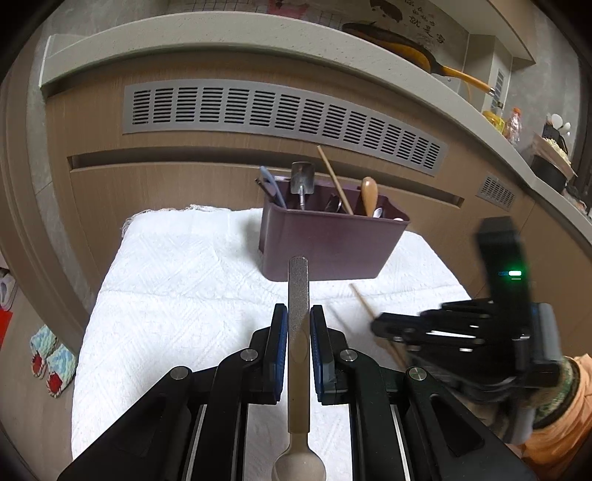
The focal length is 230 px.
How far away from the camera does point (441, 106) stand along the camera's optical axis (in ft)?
0.932

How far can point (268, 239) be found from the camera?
0.253 m

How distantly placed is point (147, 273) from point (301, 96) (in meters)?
0.321

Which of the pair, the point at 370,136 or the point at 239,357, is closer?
the point at 239,357

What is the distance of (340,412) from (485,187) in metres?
0.645

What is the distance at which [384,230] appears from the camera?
10.63 inches

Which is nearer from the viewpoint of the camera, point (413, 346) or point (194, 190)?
point (413, 346)

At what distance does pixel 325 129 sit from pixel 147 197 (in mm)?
318

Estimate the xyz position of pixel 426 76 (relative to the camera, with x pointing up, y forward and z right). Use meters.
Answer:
(0.287, 0.247, 0.214)

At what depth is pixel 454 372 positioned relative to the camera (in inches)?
3.96

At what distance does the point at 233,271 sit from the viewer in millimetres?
280

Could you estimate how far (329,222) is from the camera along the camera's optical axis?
0.242m

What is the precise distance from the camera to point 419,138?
1.143 ft

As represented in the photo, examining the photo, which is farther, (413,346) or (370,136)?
(370,136)

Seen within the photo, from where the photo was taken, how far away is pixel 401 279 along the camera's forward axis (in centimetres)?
34.3

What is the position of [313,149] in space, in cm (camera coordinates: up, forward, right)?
(15.9, 33.7, 2.6)

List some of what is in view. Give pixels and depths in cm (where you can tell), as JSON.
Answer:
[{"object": "metal spoon", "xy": [298, 296], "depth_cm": 12.7}, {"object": "grey vent grille", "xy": [281, 115], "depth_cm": 29.2}, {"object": "pan", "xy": [400, 41]}, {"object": "maroon utensil holder", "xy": [329, 241], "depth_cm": 25.9}, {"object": "white towel", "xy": [178, 281], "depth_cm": 24.5}, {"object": "stone counter", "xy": [222, 44]}]

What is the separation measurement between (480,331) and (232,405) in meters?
0.172
